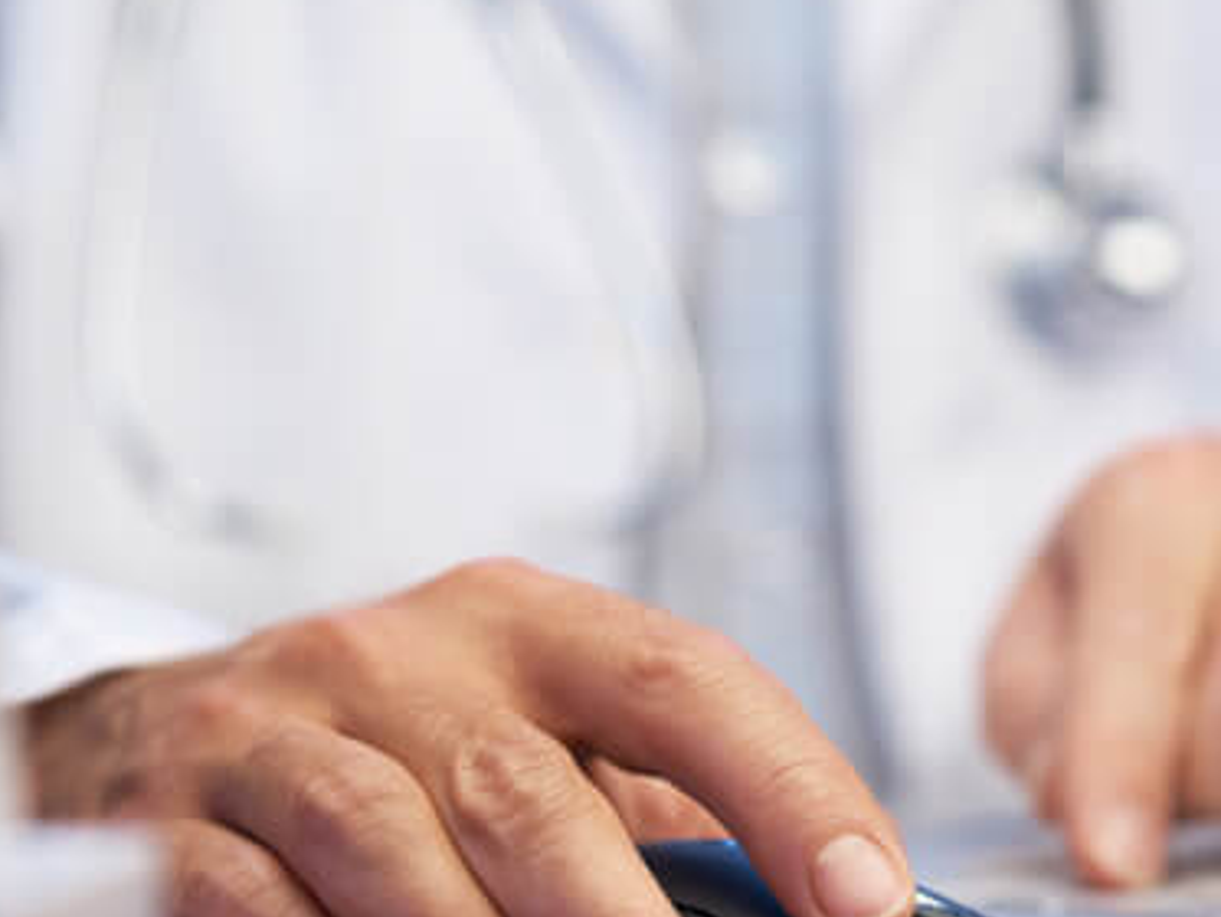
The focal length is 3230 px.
Prompt: Do you know how wide the stethoscope chest piece located at (1085, 253) is? (in centimetres) No need to be exact.
Response: 5 centimetres

